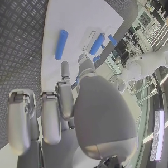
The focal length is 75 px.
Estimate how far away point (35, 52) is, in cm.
11.6
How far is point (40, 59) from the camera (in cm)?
13.7
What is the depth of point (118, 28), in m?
0.339
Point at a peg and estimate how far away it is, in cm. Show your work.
Pixel: (61, 43)
Edge pixels: (58, 60), (64, 30)
Size in the image = sqrt((64 - 58)^2 + (60 - 30)^2) = 31 px
Real size: about 5.1 cm
Depth = focal length * real size / size in the image = 75 * 5.1 / 31 = 12.3 cm
